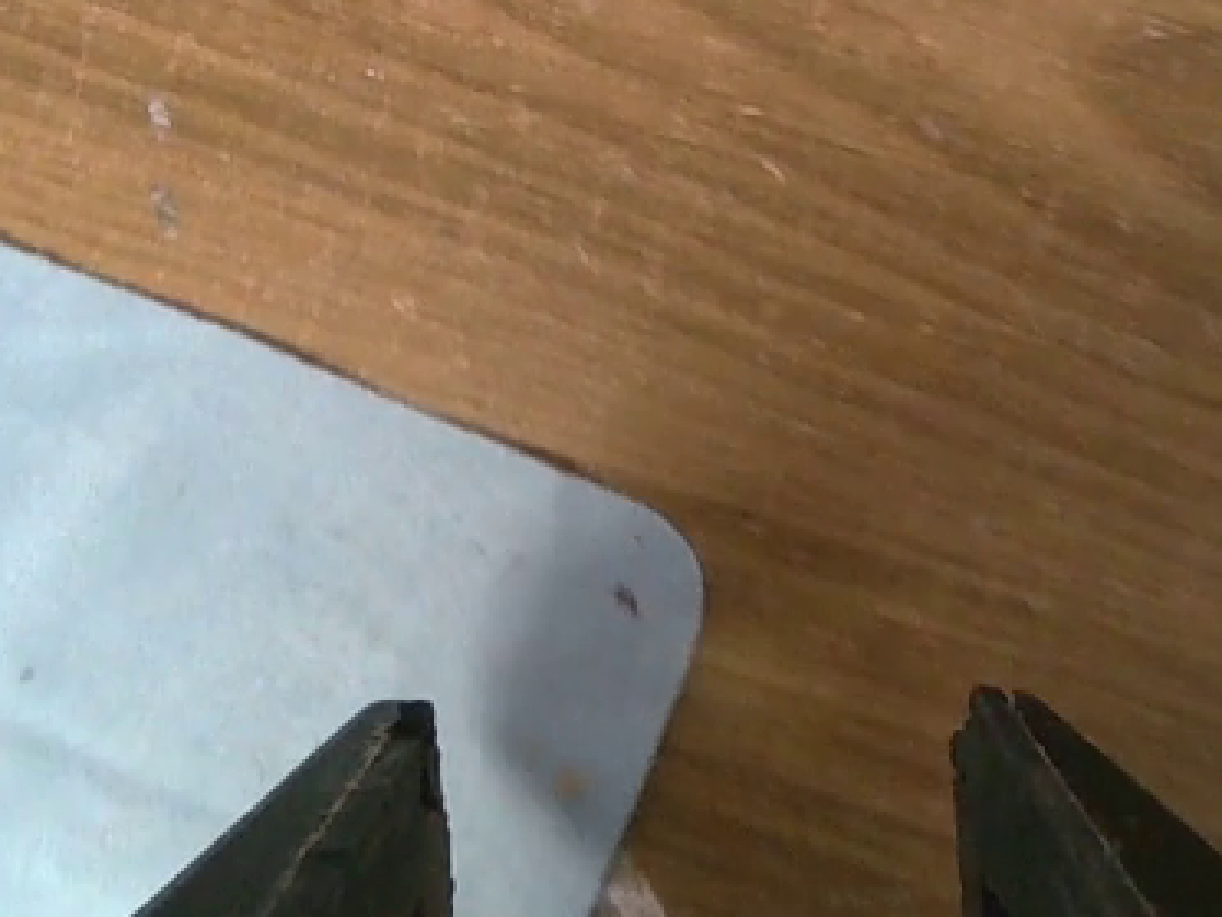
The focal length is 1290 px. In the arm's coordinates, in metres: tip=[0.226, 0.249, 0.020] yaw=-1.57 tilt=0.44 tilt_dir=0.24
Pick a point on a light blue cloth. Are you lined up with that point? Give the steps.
Light blue cloth: at (21, 563)
Going straight down, the gripper lands at: (717, 721)
Error right in the image ≈ -0.061 m
Error up in the image ≈ 0.013 m
Image right, in the arm's axes = (cos(yaw), sin(yaw)) = (cos(-1.57), sin(-1.57)) = (0.001, -1.000)
Image up, in the arm's axes = (-sin(yaw), cos(yaw)) = (1.000, 0.001)
Move = error right × image right + error up × image up = -0.061 × (0.001, -1.000) + 0.013 × (1.000, 0.001) = (0.013, 0.061) m
Target = tip + move = (0.226, 0.249) + (0.013, 0.061) = (0.239, 0.310) m
Distance to move = √(0.013² + 0.061²) = 0.062 m
Lined up (within 0.02 m)? 0.062 ≥ 0.02, so no
